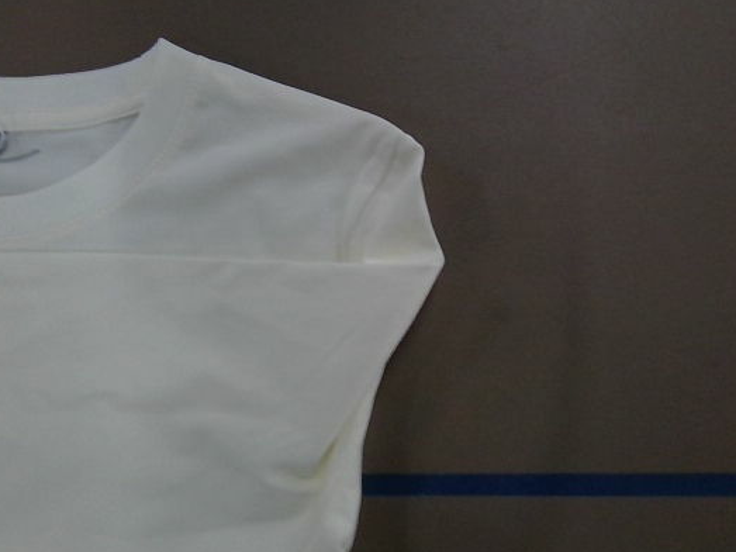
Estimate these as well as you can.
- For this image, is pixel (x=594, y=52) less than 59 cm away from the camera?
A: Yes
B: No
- A
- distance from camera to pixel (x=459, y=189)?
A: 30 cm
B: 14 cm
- A
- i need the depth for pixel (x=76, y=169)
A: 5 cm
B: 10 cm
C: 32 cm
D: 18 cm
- C
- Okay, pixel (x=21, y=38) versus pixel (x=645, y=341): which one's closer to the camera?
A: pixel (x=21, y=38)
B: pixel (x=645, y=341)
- B
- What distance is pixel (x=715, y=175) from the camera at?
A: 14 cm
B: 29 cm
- B
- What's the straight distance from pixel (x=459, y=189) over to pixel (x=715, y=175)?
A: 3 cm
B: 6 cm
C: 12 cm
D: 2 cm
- C
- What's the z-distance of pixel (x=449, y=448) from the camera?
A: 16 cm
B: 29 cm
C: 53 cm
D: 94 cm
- B
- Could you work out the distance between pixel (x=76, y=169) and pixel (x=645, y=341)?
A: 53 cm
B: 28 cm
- B
